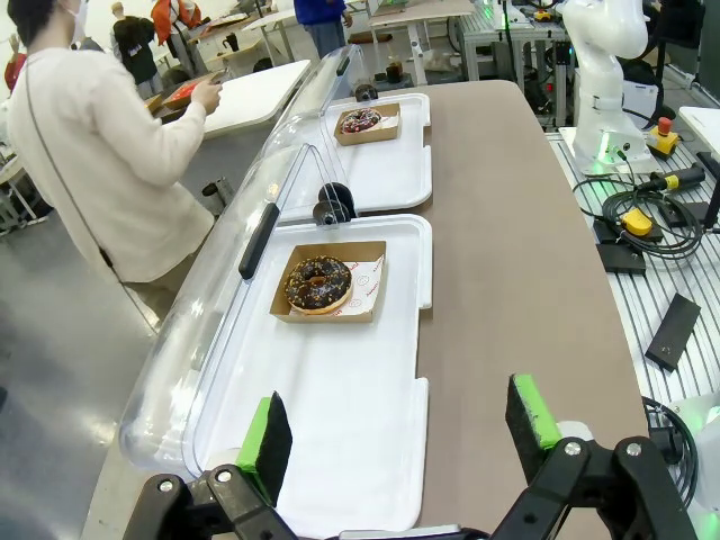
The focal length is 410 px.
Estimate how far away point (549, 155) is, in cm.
69.1
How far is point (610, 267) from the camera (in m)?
0.648
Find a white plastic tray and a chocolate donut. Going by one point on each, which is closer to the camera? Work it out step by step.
White plastic tray: at (349, 387), depth ~ 45.8 cm
Chocolate donut: at (318, 281), depth ~ 55.1 cm
Comparison: 45.8 < 55.1
Answer: white plastic tray
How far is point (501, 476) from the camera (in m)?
0.354
